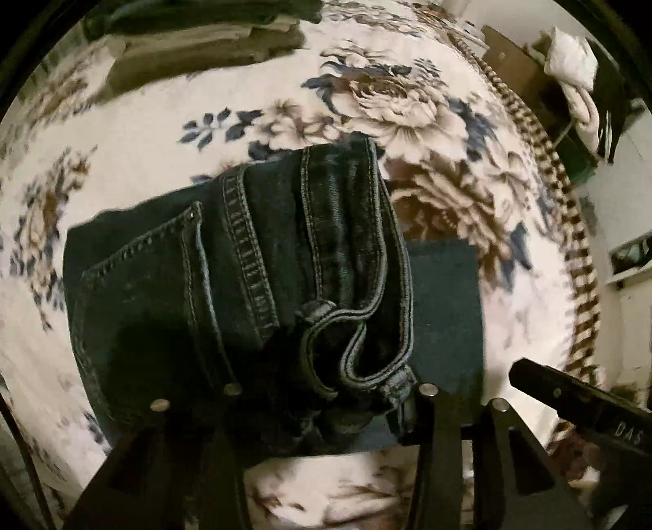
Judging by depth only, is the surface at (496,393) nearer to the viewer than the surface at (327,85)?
yes
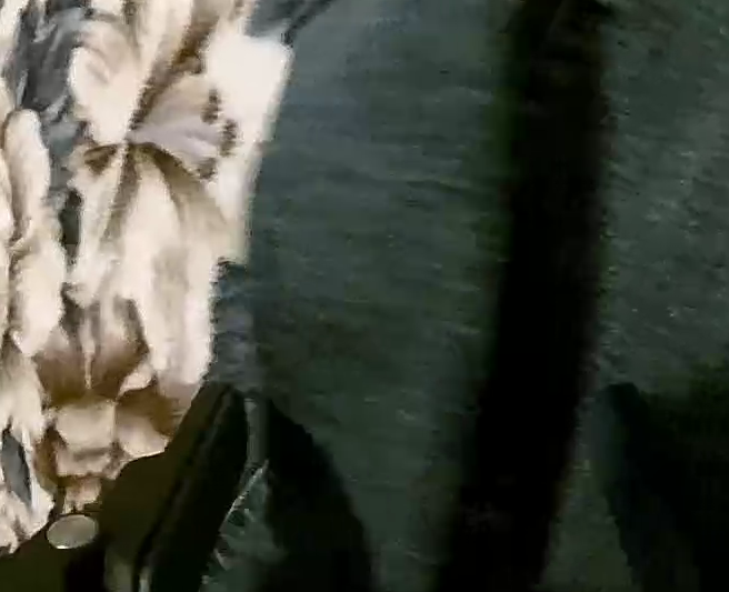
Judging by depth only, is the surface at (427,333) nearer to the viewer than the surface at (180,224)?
yes
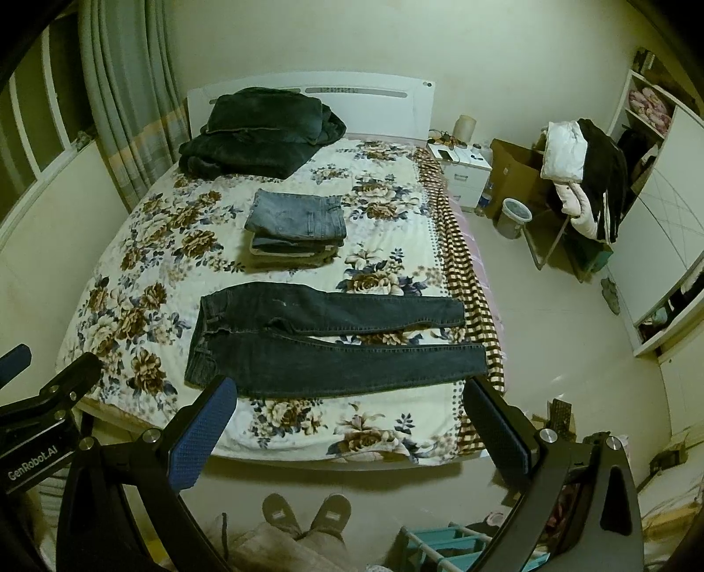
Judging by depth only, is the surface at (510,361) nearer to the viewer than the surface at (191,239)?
no
